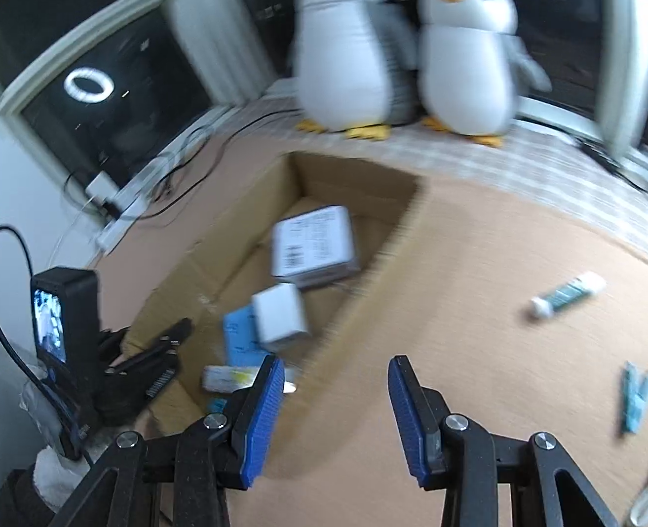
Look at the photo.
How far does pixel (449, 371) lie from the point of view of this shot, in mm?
200 millimetres
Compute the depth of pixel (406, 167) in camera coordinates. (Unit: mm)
338 millimetres
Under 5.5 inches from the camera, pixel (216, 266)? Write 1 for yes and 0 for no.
0
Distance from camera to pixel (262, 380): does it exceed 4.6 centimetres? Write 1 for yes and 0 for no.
1
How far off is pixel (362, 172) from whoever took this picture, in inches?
11 inches
